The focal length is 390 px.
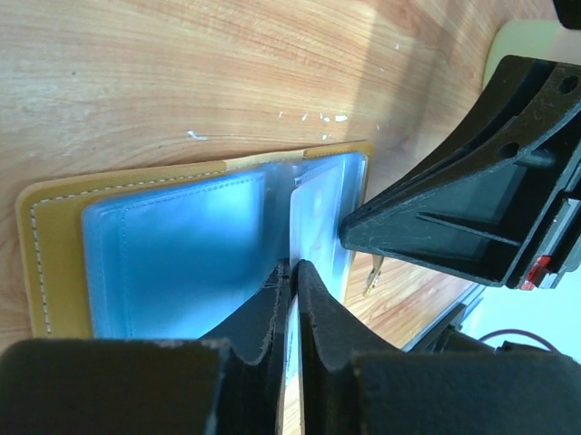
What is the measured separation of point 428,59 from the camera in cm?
22.6

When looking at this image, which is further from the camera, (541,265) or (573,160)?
(541,265)

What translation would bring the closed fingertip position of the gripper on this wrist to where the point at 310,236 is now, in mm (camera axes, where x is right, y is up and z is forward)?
(8, 11, 19)

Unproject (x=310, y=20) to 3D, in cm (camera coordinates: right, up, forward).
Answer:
(0.7, 7.1, 14.1)

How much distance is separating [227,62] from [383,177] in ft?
0.445

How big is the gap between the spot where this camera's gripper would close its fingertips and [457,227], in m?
0.081

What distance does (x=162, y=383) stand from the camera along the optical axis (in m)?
0.031

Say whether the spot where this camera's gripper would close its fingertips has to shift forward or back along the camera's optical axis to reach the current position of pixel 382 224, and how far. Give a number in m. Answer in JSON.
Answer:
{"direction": "forward", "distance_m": 0.028}

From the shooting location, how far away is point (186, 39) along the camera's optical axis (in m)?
0.107

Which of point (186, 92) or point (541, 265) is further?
point (541, 265)

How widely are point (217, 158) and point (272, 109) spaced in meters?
0.029

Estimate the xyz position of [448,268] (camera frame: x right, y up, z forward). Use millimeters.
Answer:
(75, -24, 183)

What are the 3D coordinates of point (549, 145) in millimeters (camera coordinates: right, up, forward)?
(110, 31, 164)

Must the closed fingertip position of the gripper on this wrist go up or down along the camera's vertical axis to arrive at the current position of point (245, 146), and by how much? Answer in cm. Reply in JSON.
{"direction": "up", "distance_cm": 4.3}

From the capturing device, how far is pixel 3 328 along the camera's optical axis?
0.307ft

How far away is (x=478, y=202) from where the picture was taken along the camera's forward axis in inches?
6.97

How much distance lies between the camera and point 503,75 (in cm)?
18.6

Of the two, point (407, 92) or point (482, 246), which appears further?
point (407, 92)

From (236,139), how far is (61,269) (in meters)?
0.065

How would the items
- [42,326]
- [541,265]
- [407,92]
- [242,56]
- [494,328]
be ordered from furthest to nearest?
1. [494,328]
2. [407,92]
3. [541,265]
4. [242,56]
5. [42,326]

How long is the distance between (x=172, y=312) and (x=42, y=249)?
0.047m

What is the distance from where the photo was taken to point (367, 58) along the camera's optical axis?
0.178m

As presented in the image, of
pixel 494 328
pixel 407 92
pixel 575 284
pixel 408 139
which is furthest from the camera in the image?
pixel 494 328

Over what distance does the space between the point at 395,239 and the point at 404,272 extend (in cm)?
15.4

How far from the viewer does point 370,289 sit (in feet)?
0.894

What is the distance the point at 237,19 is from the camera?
0.117m
